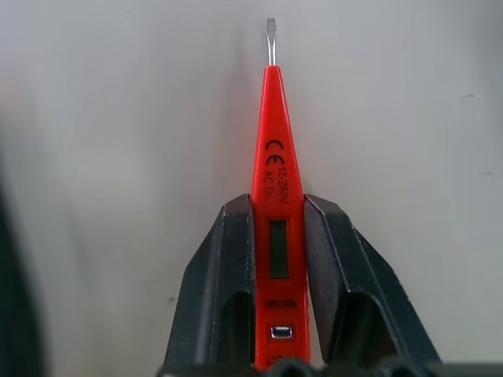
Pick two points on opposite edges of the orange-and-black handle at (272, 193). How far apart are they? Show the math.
True size ≈ 1.5 cm
Opposite edges: (251, 194), (302, 193)
Size in the image = √((302 - 251)² + (194 - 193)²) = 51 px
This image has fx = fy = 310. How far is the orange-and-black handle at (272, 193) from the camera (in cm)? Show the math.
Depth = focal length × true size / size in the image = 310 × 1.5 / 51 = 9.1 cm
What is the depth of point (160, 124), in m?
0.102
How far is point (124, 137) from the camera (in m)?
0.101
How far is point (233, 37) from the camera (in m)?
0.105
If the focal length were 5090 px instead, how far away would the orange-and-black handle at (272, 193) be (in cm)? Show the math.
Depth = focal length × true size / size in the image = 5090 × 1.5 / 51 = 149.7 cm
